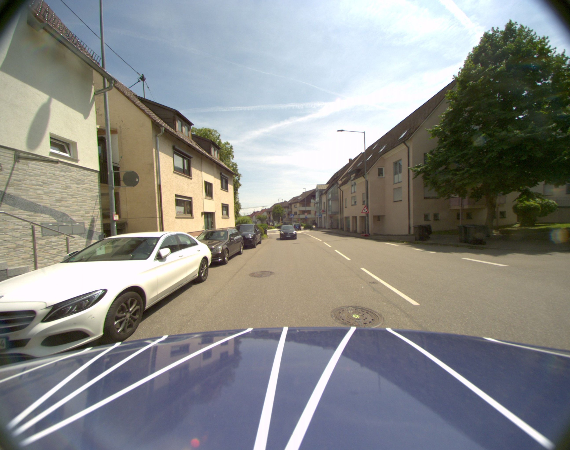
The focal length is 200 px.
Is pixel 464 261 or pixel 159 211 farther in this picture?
pixel 159 211

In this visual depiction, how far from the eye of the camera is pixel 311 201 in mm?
74692

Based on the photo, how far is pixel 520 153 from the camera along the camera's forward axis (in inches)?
420

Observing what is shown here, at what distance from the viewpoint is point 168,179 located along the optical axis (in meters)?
11.3

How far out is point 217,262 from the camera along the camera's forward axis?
297 inches

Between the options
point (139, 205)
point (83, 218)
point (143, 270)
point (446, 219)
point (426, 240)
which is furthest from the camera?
point (446, 219)

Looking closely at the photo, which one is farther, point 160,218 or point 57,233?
point 160,218

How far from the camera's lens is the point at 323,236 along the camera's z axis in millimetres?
23146

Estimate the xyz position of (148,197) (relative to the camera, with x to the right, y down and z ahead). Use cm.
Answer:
(-704, -154, 1024)

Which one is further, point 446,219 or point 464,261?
point 446,219

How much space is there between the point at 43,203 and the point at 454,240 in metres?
19.3

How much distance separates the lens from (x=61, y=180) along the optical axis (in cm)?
591

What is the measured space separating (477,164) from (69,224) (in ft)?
71.3

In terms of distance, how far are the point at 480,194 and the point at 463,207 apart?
13.2ft

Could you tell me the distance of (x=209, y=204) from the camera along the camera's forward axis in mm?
16353

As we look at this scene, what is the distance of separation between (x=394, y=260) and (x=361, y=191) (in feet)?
58.4

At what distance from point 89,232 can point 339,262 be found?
9168 mm

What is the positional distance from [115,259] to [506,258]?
13.5m

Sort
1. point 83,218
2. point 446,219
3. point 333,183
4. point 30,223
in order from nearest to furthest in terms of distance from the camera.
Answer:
point 30,223 → point 83,218 → point 446,219 → point 333,183

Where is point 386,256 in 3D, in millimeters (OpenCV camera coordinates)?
(4674, 1380, 9342)

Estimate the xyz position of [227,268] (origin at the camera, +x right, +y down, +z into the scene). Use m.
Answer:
(-2.30, 1.63, 7.86)

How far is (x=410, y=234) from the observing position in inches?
723

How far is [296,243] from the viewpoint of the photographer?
54.6 ft
